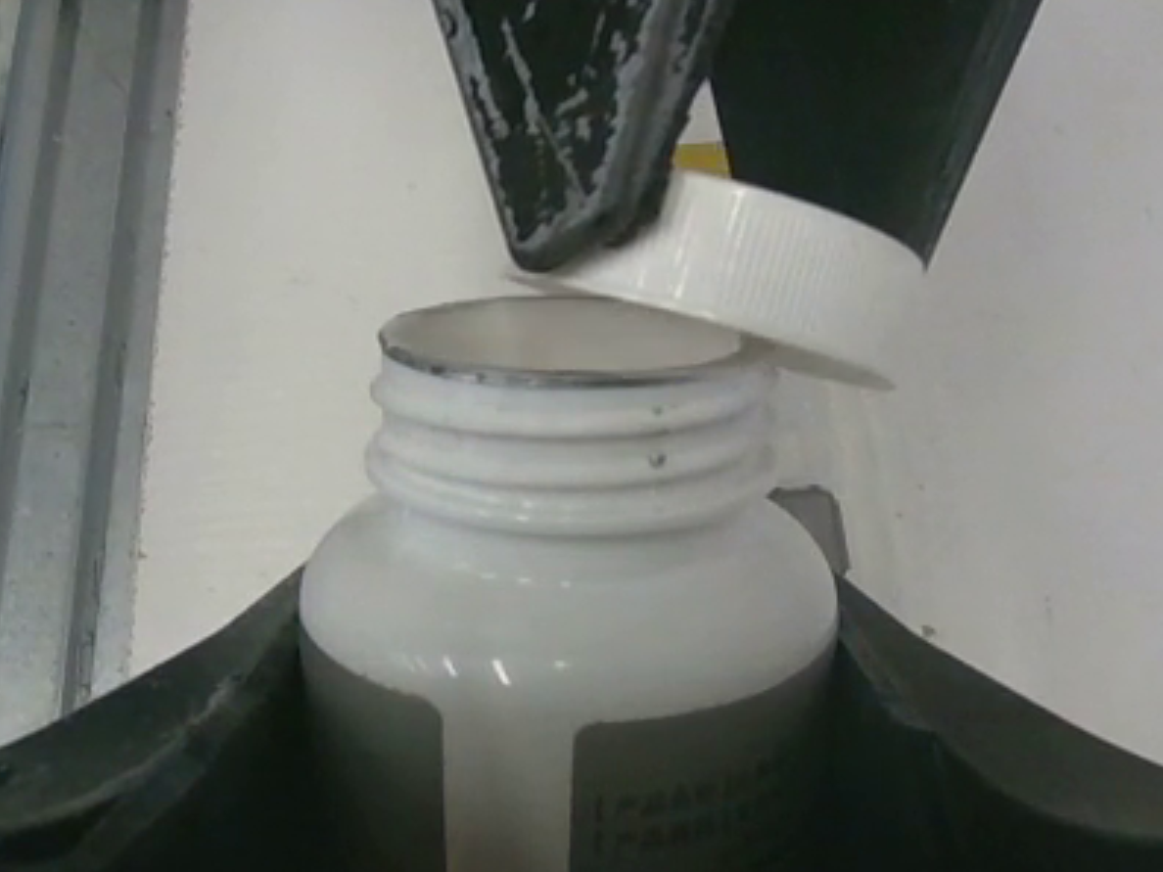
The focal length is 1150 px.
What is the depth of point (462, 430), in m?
0.09
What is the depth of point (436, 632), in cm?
9.1
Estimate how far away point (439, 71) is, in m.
0.40
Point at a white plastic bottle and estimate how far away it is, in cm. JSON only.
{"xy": [571, 623], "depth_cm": 8.9}
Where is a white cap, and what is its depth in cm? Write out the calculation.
Pixel: (800, 277)
Edge pixels: (707, 318), (749, 187)
Size in pixels = sqrt((749 - 707)**2 + (318 - 187)**2) = 138 px
True size ~ 1.1 cm
Depth = focal length * true size / size in pixels = 1150 * 1.1 / 138 = 9.2 cm
